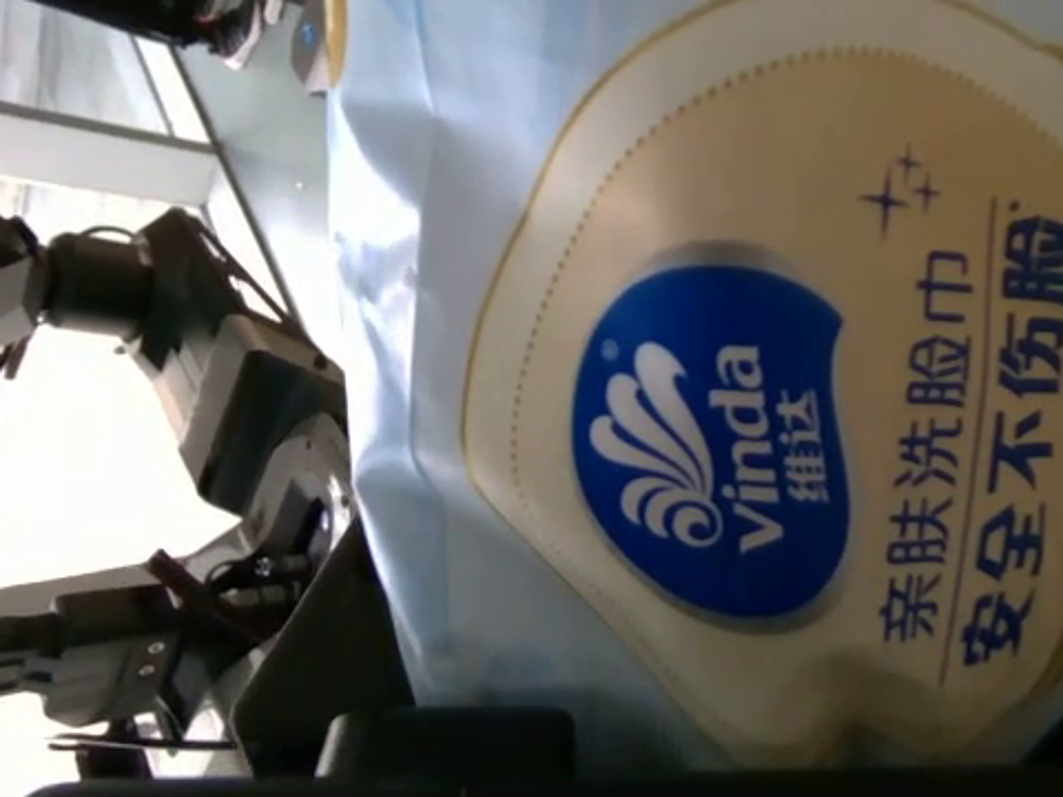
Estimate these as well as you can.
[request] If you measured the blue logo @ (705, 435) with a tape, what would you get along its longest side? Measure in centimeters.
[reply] 3.2 centimeters
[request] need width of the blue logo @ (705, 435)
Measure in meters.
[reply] 0.023 meters
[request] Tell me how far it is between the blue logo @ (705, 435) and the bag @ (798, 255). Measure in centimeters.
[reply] 1.7 centimeters
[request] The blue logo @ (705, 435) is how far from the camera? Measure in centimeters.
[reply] 6.3 centimeters
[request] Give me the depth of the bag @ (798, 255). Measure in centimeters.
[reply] 6.0 centimeters
